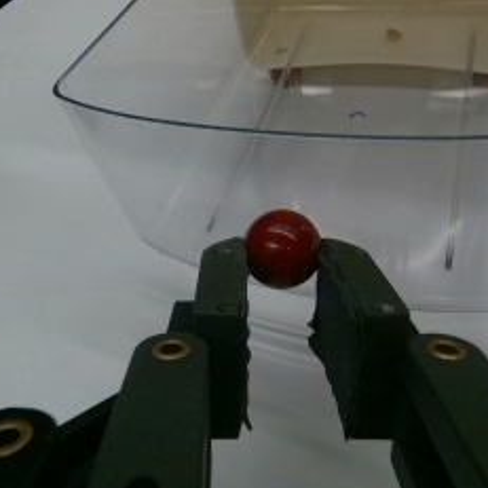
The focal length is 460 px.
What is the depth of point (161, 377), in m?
0.063
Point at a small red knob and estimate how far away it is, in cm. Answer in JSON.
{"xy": [284, 246], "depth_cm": 9.4}
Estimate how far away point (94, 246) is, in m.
0.190
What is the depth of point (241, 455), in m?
0.130
